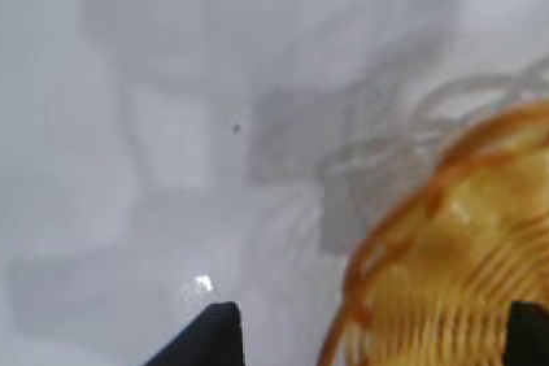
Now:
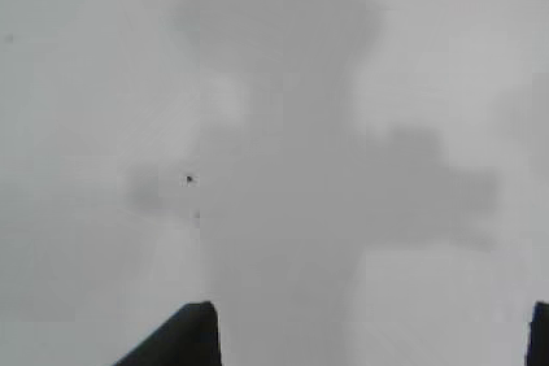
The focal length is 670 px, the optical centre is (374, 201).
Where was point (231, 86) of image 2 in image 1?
out of view
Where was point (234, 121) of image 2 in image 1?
out of view
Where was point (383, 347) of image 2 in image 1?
out of view
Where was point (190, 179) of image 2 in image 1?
out of view
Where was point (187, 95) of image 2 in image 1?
out of view
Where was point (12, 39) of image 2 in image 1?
out of view
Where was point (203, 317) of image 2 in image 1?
on the gripper
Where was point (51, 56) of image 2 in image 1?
out of view
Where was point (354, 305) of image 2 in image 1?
out of view
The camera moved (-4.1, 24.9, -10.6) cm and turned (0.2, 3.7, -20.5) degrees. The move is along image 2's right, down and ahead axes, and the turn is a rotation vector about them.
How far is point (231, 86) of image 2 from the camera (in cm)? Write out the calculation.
Same point in image 1: out of view, so can't triangulate
Depth by eye ≈ 31.9 cm
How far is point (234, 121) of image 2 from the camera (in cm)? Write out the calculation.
Same point in image 1: out of view, so can't triangulate
Depth by eye ≈ 32.2 cm
